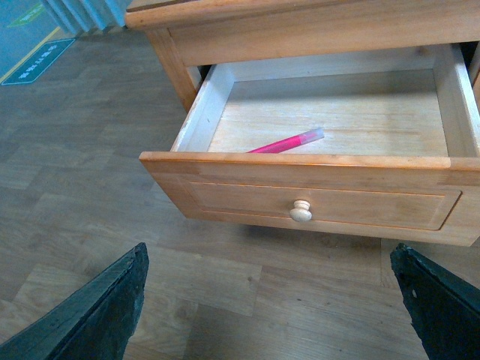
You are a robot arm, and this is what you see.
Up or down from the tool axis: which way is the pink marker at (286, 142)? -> down
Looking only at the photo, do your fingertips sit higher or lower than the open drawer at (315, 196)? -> lower
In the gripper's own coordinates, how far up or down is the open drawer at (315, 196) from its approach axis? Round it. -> 0.10 meters down
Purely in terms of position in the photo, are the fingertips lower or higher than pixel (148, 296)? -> higher
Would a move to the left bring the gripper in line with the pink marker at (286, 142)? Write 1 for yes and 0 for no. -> 0
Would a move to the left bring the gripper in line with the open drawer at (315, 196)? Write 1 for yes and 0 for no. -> 0
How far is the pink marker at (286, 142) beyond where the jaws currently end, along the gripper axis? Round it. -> 0.33 meters
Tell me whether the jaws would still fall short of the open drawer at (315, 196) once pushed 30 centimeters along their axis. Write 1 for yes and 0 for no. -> 0
